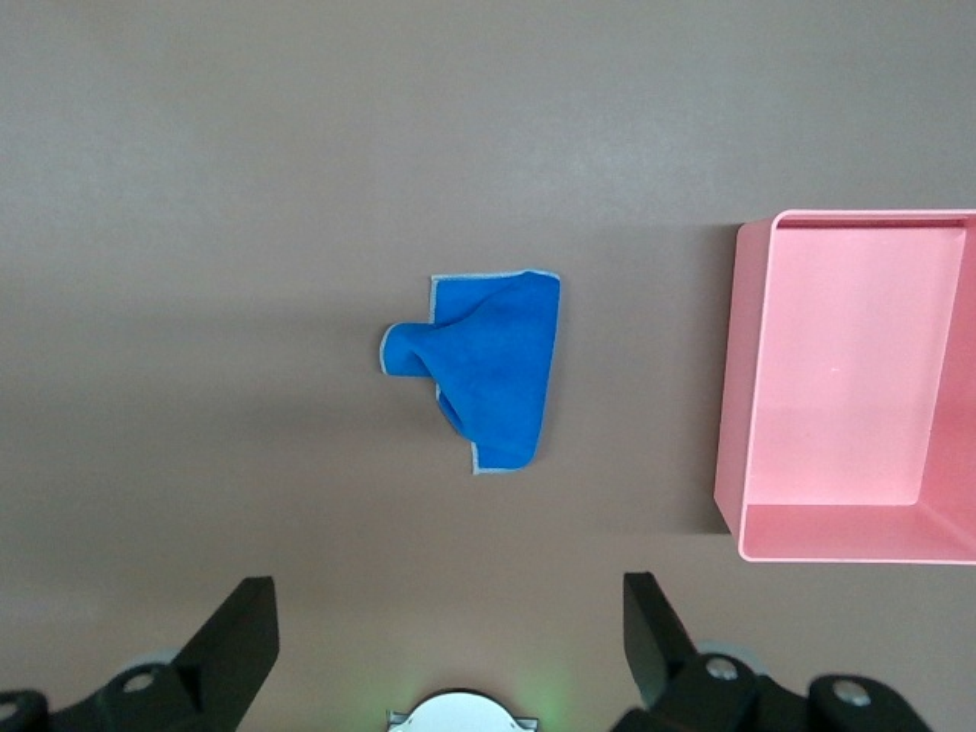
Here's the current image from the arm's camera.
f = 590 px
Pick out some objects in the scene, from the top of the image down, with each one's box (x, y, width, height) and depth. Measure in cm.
1. pink plastic bin: [715, 210, 261, 354]; 62.5 cm
2. blue cloth: [380, 270, 181, 204]; 57.7 cm

